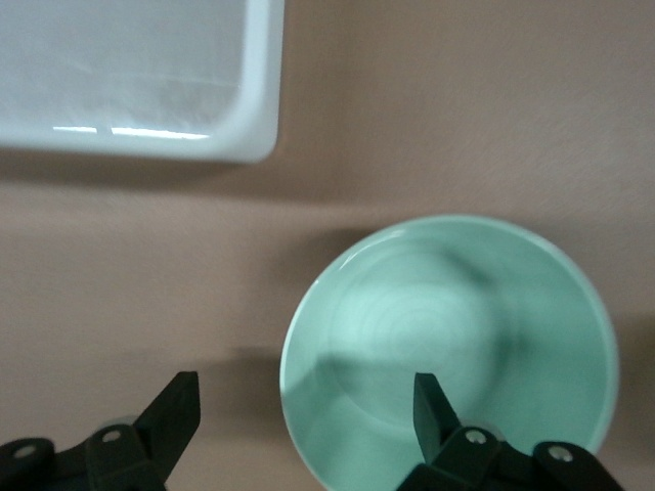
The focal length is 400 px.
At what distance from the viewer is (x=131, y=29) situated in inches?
6.61

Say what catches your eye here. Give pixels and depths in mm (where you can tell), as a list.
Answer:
- bowl [450, 339]: 188 mm
- clear box [155, 134]

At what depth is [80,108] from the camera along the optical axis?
17.1cm

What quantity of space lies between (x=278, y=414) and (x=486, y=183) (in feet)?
0.48

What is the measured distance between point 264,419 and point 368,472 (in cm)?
5.5

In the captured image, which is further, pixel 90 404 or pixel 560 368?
pixel 90 404

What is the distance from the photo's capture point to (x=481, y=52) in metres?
0.17

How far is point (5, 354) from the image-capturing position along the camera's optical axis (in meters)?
0.18

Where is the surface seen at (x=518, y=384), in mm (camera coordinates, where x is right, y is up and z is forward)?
(86, -62, 181)

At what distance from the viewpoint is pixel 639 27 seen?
175 millimetres

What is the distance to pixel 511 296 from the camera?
0.588 ft

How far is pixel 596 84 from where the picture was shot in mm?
177

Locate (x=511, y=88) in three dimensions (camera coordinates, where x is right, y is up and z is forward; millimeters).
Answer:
(81, 72, 176)

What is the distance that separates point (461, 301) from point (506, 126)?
0.270 ft

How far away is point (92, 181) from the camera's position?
0.573ft

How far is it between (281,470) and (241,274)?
0.10 m
